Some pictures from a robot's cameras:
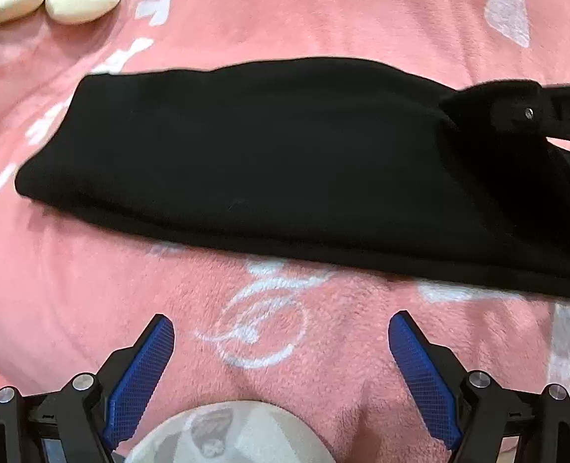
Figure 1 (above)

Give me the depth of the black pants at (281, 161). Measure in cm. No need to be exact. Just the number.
19
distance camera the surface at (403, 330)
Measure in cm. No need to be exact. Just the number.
10
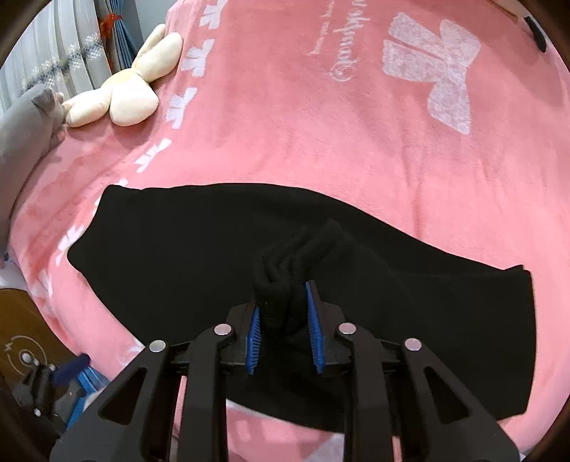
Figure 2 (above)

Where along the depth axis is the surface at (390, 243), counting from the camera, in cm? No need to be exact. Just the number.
19
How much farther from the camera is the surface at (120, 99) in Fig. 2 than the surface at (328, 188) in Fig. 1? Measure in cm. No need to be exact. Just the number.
21
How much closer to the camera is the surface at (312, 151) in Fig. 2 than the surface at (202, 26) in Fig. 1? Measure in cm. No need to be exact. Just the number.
6
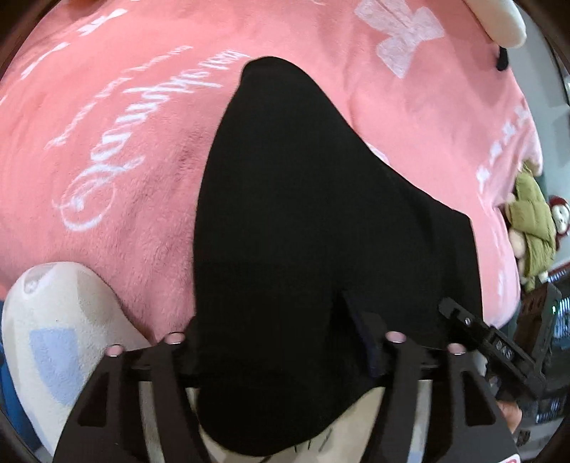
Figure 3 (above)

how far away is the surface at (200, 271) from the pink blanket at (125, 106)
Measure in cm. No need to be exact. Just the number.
16
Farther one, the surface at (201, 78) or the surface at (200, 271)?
surface at (201, 78)
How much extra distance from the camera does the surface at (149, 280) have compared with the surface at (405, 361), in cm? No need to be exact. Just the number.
6
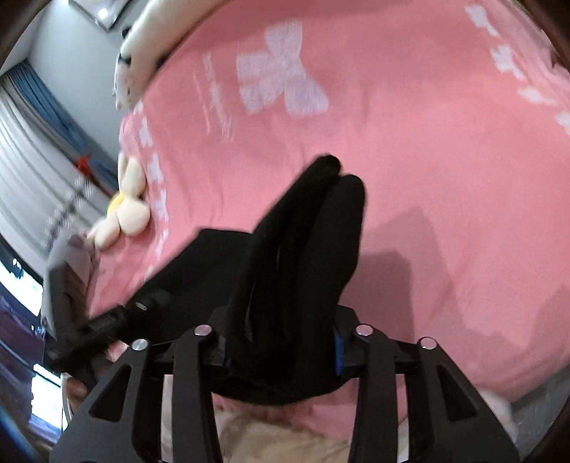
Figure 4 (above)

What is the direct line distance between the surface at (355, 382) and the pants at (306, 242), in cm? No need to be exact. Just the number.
17
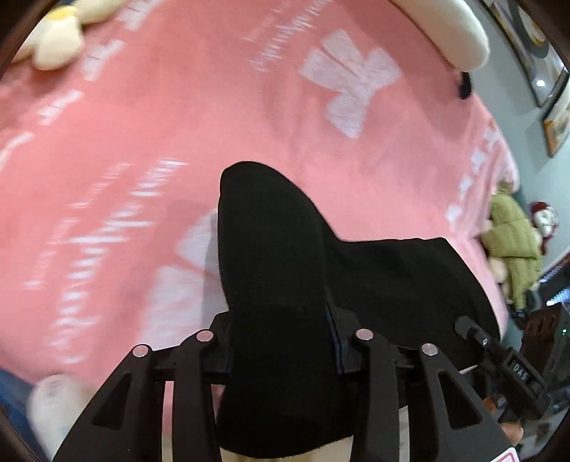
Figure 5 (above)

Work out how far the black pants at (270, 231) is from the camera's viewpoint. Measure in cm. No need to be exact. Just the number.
13
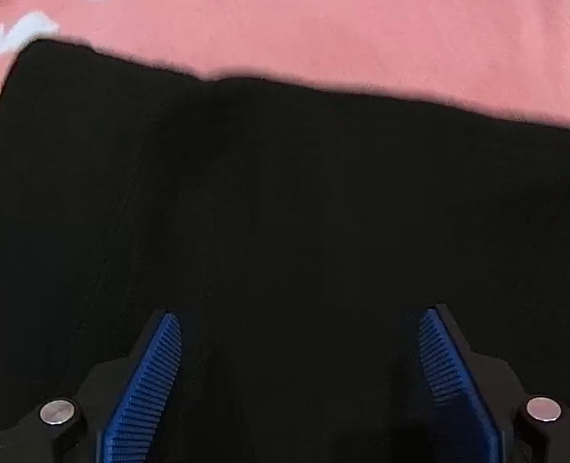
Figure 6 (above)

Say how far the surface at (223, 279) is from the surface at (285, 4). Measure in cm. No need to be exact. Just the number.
19
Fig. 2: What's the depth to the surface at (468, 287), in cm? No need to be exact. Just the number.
15
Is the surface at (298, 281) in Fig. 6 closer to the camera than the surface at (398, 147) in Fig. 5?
Yep.
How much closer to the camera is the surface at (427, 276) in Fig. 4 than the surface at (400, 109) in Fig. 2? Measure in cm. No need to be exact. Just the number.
12
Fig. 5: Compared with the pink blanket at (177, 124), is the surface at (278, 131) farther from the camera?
Yep.
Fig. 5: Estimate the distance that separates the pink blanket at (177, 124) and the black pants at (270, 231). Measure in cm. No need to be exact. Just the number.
33
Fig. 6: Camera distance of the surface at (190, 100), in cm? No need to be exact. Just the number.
17
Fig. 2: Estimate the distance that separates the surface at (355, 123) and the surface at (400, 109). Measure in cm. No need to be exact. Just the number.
9
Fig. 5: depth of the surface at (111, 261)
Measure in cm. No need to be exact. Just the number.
16
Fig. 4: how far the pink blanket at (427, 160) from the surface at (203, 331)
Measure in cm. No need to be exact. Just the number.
32
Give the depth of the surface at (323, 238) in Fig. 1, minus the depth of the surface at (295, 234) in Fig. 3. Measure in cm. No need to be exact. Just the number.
6
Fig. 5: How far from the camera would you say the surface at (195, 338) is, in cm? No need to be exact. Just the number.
8
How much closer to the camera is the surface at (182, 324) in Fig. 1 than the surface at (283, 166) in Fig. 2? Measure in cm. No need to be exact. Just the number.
16
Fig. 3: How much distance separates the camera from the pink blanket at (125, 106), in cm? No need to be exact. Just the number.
12
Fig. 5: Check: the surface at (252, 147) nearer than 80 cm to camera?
Yep.
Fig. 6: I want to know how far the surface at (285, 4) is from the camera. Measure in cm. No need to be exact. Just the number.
27
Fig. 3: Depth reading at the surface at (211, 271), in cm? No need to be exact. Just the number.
9
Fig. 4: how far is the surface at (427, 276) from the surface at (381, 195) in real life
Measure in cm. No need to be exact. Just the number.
14
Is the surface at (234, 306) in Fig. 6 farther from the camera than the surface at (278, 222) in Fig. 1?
Nope.
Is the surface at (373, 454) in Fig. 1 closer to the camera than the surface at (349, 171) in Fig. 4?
Yep.
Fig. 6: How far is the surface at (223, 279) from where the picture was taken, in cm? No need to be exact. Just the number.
15
